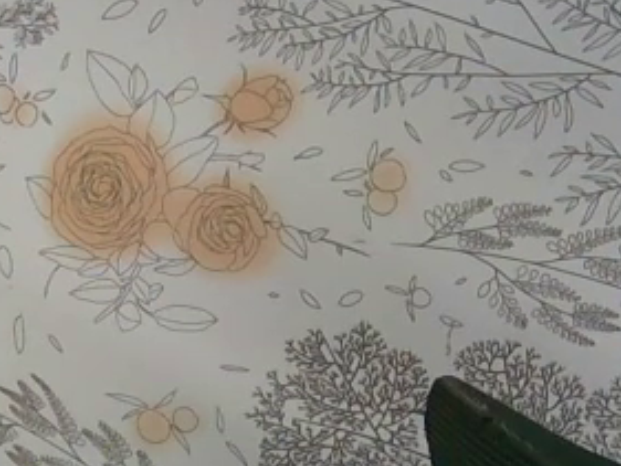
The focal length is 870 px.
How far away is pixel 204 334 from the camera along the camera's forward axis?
0.881 ft

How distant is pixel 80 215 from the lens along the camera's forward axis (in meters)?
0.276

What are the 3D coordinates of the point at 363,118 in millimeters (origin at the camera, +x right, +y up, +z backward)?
(15, 33, -262)

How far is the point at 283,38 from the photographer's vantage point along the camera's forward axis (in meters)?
0.266

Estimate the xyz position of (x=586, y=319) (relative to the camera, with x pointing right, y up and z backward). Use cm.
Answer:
(7.5, -2.4, -25.0)

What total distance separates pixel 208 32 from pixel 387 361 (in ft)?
0.373

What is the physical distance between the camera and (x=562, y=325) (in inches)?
9.89

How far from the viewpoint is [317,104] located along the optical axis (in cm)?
26.4

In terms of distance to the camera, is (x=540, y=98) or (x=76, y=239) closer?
(x=540, y=98)

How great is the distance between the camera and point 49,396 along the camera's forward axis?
27.7 centimetres

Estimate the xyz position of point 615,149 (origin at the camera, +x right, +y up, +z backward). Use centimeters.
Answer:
(8.1, 2.2, -25.0)

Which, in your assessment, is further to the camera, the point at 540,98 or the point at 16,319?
the point at 16,319

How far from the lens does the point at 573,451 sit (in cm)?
11.2

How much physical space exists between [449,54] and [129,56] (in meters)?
0.098

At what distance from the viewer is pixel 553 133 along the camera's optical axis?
253 mm

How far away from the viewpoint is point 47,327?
0.910 ft

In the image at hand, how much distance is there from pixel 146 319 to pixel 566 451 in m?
0.180

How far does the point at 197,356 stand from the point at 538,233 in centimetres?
10.6

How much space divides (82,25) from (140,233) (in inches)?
2.75

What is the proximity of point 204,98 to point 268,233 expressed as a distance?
46 mm
